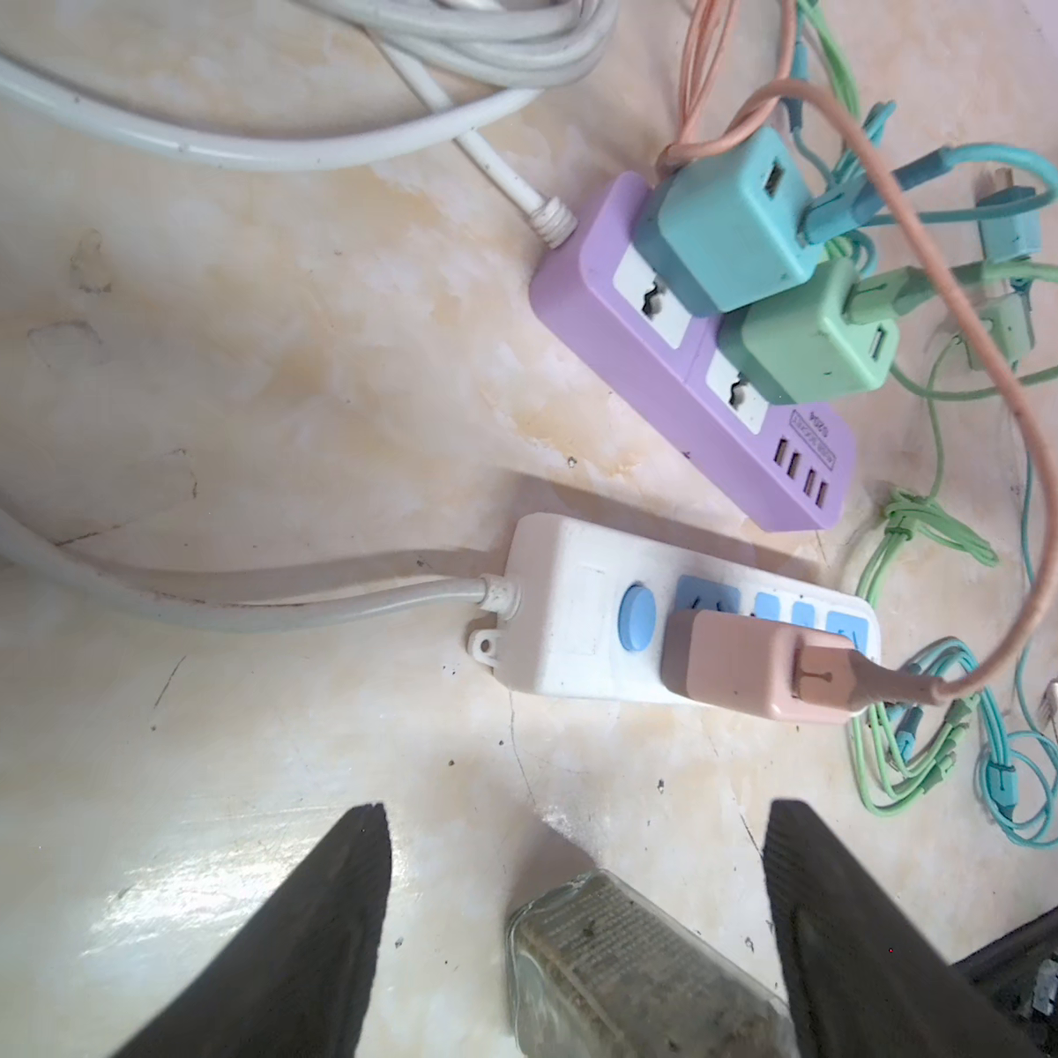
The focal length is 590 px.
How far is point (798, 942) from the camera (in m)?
0.083
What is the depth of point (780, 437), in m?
0.241
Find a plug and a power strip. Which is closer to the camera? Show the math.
Plug: at (718, 240), depth ≈ 18.0 cm
Power strip: at (778, 453), depth ≈ 24.6 cm
Compare the depths: 18.0 < 24.6
Closer to the camera: plug
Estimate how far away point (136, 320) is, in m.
0.146
